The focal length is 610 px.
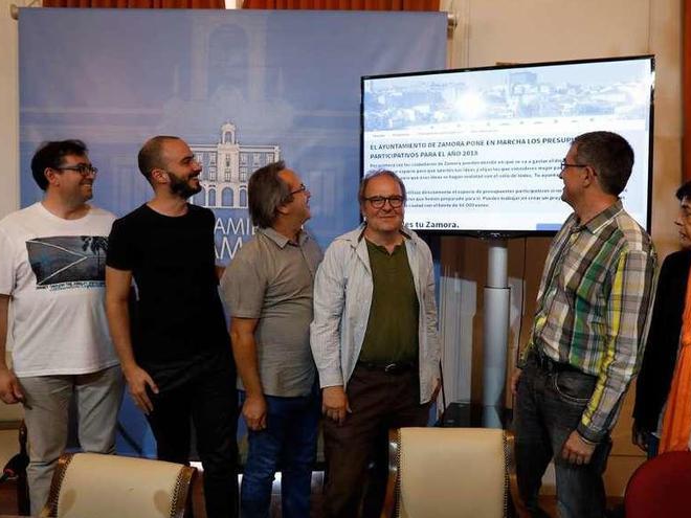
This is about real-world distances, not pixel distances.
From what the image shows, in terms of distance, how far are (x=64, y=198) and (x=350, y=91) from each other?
138 cm

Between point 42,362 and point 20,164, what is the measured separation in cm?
131

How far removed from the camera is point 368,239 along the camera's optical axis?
210 cm

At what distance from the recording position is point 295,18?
9.63ft

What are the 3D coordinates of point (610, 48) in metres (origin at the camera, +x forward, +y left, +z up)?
(2.96, -1.33, 1.06)

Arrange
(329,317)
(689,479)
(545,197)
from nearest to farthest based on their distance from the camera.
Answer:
1. (689,479)
2. (329,317)
3. (545,197)

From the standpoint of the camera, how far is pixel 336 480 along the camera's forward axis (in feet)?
6.79

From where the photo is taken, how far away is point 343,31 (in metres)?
2.92

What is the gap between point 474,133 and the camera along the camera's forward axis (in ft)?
8.46

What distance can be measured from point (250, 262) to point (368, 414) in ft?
2.16

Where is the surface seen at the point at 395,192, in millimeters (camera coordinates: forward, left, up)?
(2021, -168, 224)

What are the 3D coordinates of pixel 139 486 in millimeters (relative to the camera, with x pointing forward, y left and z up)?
(1552, 513, -569)

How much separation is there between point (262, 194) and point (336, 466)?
3.24 feet

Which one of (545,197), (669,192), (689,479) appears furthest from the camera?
(669,192)

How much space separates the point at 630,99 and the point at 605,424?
52.4 inches

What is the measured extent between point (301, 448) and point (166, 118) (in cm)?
172

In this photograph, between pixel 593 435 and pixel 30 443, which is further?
pixel 30 443

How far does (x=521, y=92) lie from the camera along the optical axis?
97.6 inches

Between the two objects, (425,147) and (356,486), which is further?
(425,147)

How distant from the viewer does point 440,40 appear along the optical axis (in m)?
2.86

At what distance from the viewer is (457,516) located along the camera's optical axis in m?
1.69

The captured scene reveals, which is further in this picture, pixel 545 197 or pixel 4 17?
pixel 4 17

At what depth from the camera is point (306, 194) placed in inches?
89.5
